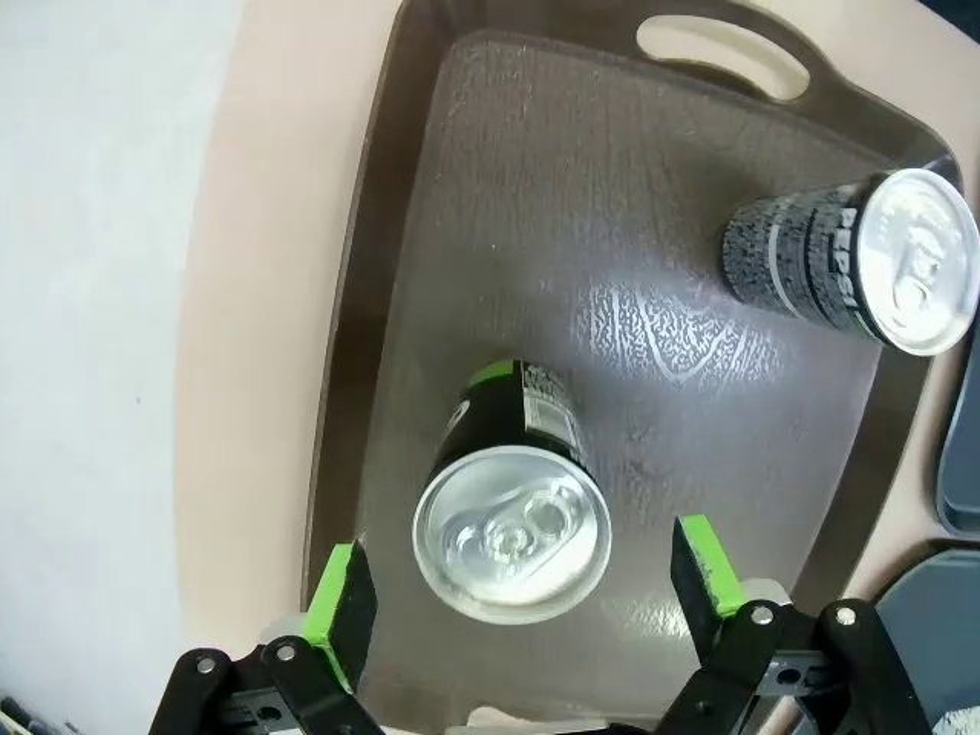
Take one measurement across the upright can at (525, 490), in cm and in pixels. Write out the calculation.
True size ≈ 4.8 cm
Opposite edges: (412, 531), (586, 468)
Apparent size = sqrt((586 - 412)^2 + (531 - 468)^2) = 185 px
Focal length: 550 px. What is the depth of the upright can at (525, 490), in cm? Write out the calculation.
Distance = focal length * true size / apparent size = 550 * 4.8 / 185 = 14.3 cm
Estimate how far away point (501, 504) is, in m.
0.138
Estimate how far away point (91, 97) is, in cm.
21.4
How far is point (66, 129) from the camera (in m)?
0.219
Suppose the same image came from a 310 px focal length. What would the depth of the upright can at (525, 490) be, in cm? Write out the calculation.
Distance = focal length * true size / apparent size = 310 * 4.8 / 185 = 8.0 cm
